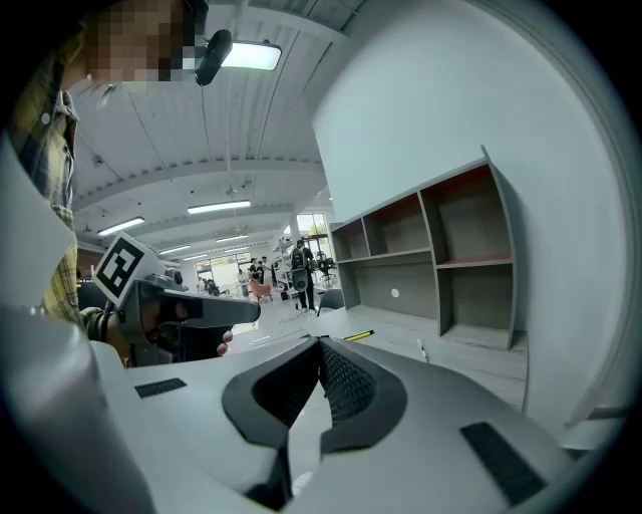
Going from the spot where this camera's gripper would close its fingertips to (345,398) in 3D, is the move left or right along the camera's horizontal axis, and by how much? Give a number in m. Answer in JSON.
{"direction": "right", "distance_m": 0.021}

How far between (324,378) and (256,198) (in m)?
4.06

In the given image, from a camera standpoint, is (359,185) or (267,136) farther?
(267,136)

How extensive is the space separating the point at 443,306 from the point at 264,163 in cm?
297.5

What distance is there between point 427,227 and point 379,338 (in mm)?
483

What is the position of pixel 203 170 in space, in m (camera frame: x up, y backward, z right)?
(1.400, -1.740, -1.802)

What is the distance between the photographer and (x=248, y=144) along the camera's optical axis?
5.844ft

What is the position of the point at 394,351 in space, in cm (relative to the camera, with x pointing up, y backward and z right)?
(-32.5, -46.9, 26.5)

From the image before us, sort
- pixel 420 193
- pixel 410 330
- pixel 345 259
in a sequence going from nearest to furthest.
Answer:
pixel 420 193 → pixel 410 330 → pixel 345 259

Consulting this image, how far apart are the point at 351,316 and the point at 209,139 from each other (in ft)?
8.62

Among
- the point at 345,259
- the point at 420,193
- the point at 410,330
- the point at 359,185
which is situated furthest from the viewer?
the point at 345,259

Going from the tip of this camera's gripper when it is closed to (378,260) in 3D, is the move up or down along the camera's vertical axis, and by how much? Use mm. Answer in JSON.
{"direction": "up", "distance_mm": 61}

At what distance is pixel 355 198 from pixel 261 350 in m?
1.00

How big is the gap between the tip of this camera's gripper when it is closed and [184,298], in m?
0.12

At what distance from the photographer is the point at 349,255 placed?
1068mm

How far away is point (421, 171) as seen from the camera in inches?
21.11

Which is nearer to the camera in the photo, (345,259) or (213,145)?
(345,259)

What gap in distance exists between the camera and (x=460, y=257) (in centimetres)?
47.6

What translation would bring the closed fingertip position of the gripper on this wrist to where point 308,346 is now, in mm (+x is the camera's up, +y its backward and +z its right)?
(-3, 15, -2)

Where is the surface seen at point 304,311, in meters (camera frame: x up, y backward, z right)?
(-1.132, -3.330, -0.388)

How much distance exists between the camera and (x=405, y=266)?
2.337 feet

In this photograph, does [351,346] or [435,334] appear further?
[435,334]

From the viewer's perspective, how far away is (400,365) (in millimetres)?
63

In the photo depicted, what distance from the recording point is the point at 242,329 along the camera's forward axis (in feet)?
9.19

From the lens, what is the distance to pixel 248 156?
2032 millimetres

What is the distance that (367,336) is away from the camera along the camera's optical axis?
62.3cm

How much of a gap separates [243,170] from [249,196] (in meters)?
1.23
